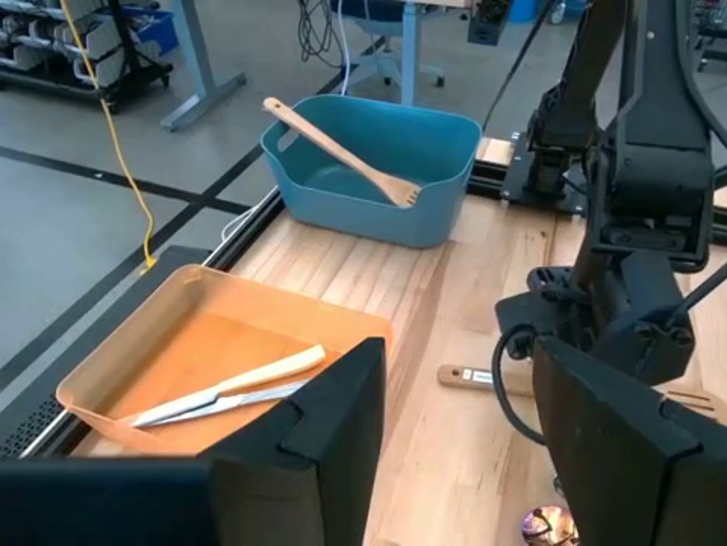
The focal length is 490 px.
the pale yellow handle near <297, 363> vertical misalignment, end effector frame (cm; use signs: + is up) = -20
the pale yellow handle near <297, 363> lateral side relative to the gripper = left
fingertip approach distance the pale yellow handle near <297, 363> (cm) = 35
